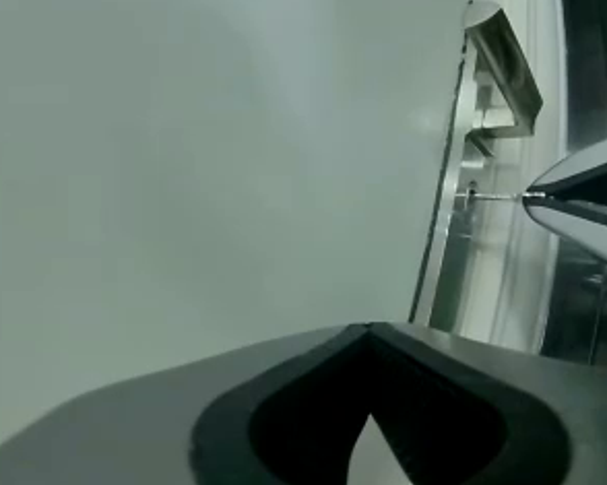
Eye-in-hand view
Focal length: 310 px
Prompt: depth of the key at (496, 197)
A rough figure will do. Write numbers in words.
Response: nine inches

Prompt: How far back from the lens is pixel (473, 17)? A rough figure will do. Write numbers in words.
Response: five inches

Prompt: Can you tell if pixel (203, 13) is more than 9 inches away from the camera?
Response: no

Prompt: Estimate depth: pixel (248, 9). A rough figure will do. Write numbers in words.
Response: four inches

